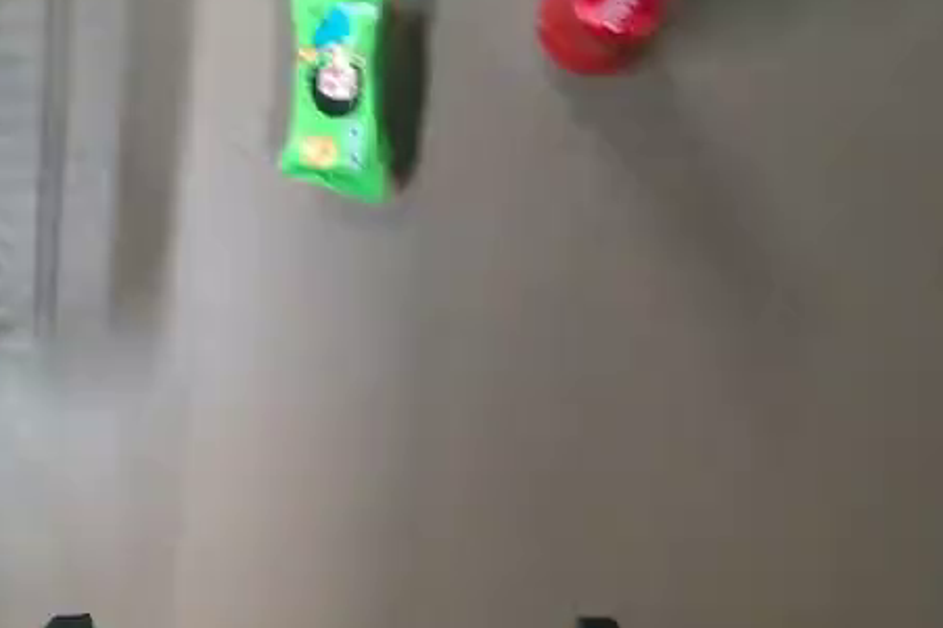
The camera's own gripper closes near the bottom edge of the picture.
Does the cola cap at (601, 9) appear on the left or right relative to the tool tip? right
Please say distance from gripper finger tip until the snack at (341, 101). Round it. 13 inches
